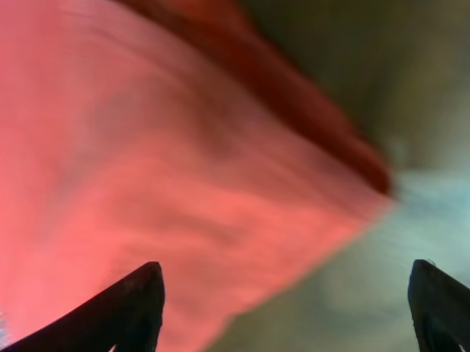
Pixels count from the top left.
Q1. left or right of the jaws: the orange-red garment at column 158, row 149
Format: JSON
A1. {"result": "left"}

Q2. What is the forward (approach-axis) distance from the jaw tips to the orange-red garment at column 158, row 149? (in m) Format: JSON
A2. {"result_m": 0.08}

